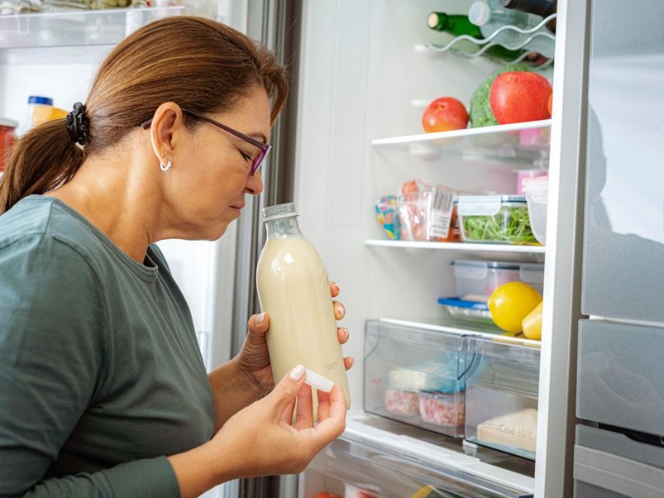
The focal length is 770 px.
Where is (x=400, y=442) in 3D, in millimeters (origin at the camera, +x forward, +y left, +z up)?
(1515, -135, -379)

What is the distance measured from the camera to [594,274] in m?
1.12

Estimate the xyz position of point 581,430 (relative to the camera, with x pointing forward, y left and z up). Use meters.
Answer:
(1.15, -0.37, -0.27)

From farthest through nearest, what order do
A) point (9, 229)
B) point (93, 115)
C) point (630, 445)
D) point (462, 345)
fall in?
point (462, 345)
point (630, 445)
point (93, 115)
point (9, 229)

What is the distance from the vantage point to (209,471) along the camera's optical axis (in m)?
0.79

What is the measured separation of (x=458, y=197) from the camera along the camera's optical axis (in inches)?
63.2

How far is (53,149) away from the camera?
95 centimetres

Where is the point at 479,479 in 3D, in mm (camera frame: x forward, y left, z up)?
(1347, -256, -401)

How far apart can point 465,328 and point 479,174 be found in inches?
16.8

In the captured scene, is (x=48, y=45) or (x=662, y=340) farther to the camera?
(x=48, y=45)

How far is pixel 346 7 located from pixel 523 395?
92 cm

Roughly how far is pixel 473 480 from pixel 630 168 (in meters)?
0.61

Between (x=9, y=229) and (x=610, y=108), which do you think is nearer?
(x=9, y=229)

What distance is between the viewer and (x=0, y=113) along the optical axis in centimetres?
175

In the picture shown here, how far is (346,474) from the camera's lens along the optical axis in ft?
5.35

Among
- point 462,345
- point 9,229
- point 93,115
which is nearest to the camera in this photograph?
point 9,229

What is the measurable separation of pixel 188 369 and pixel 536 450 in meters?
0.67

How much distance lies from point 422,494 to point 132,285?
85 centimetres

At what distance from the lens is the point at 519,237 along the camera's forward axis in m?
1.47

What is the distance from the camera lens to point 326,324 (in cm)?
102

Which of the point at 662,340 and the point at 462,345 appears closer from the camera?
the point at 662,340

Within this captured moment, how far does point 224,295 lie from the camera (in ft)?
5.28

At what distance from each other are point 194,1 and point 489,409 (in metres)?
0.99
